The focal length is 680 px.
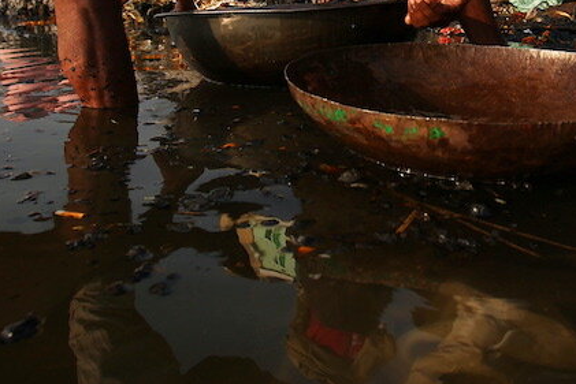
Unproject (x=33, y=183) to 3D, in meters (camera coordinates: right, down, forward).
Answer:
(-0.74, -0.04, 2.23)

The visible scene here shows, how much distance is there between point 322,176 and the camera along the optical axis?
2.13 m

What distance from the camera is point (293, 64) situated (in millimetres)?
2313

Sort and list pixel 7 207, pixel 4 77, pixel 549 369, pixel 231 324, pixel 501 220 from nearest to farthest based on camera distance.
pixel 549 369, pixel 231 324, pixel 501 220, pixel 7 207, pixel 4 77

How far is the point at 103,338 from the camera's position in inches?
54.8

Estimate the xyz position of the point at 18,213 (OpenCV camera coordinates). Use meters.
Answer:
(-0.70, 0.04, 2.02)

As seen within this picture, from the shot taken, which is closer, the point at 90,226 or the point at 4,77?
the point at 90,226

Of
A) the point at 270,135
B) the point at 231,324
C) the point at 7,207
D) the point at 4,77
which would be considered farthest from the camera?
the point at 4,77

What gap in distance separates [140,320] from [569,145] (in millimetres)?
1051

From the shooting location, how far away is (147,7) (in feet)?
20.8

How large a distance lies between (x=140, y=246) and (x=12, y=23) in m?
6.16

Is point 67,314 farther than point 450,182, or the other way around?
point 450,182

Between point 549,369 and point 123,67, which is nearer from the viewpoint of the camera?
point 549,369

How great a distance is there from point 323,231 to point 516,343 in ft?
2.09

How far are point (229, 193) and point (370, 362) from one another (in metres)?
0.93

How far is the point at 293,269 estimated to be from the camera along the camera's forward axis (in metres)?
1.58

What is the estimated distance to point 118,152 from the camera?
250 centimetres

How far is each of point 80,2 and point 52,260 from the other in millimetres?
1346

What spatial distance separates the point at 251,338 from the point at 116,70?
1.88 meters

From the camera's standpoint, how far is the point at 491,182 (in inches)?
76.8

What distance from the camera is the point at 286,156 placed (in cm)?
236

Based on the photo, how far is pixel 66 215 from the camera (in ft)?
6.48

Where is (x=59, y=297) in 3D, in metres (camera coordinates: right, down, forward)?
(-0.45, 0.20, 1.54)
